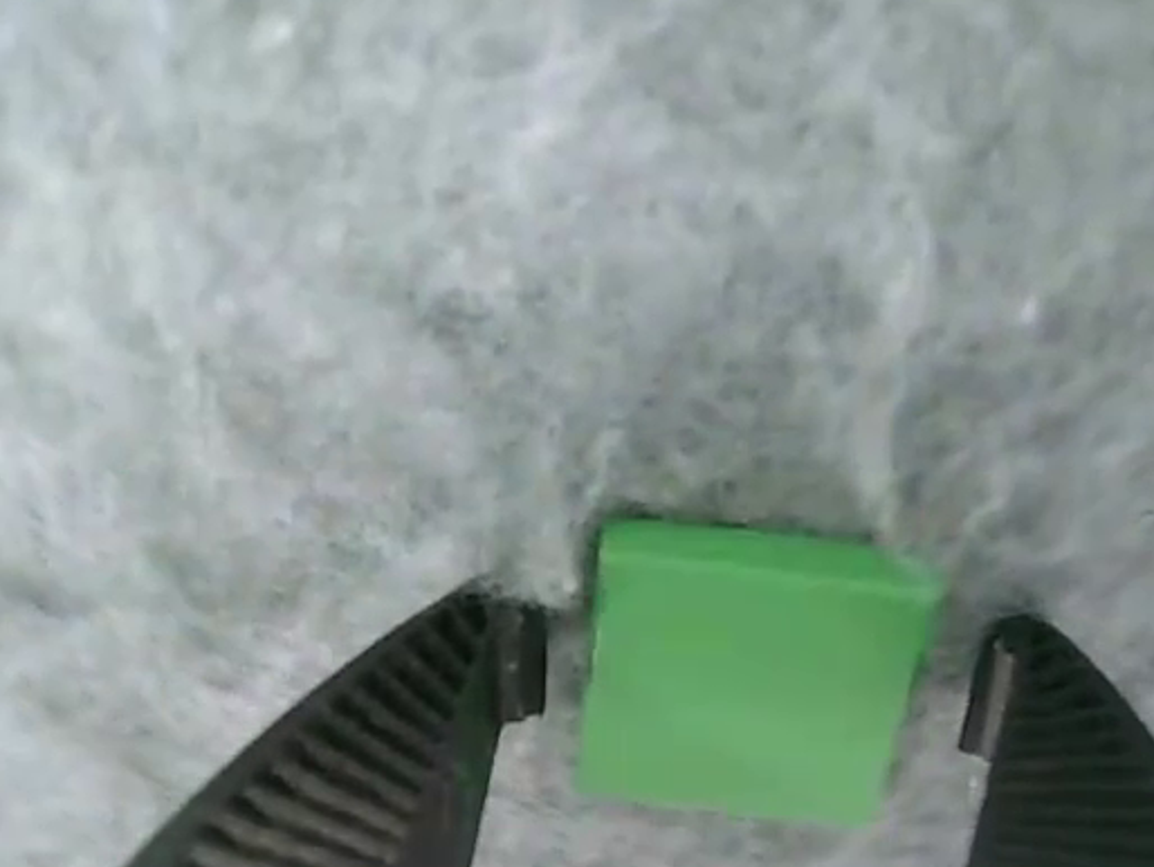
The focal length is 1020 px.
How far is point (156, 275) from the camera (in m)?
0.102
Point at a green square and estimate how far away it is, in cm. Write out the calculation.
Pixel: (748, 670)
Edge pixels: (589, 654), (910, 689)
Span in pixels = √((910 - 589)² + (689 - 654)²) = 323 px
True span ≈ 3.5 cm
Depth = focal length × true span / span in pixels = 1020 × 3.5 / 323 = 11.1 cm
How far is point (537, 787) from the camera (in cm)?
13.2
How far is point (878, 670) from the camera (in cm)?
10.9
